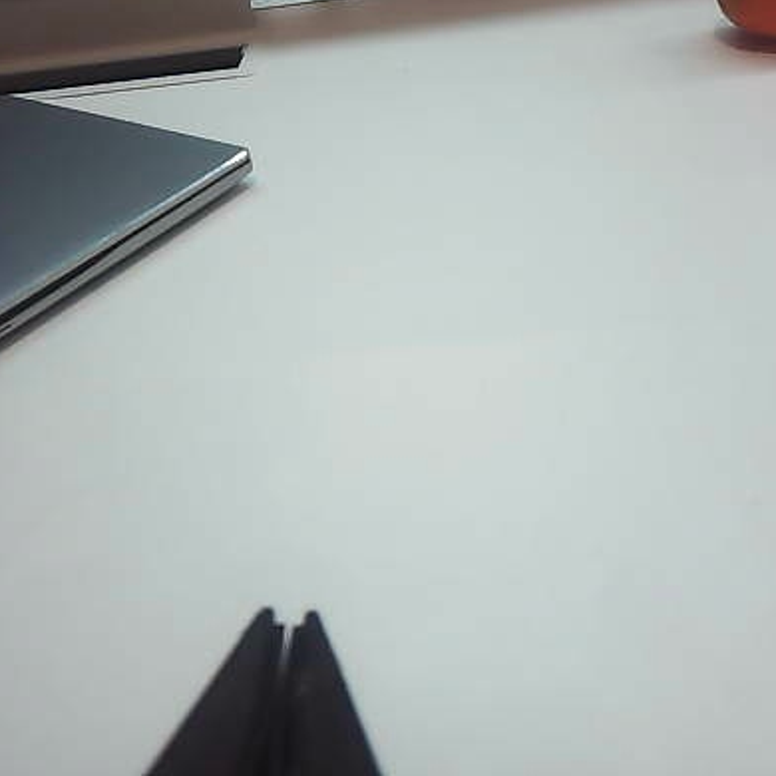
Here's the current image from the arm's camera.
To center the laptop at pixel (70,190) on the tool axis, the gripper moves 15.8 centimeters left and 11.8 centimeters down.
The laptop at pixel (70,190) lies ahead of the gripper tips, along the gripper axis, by 36.6 centimeters.
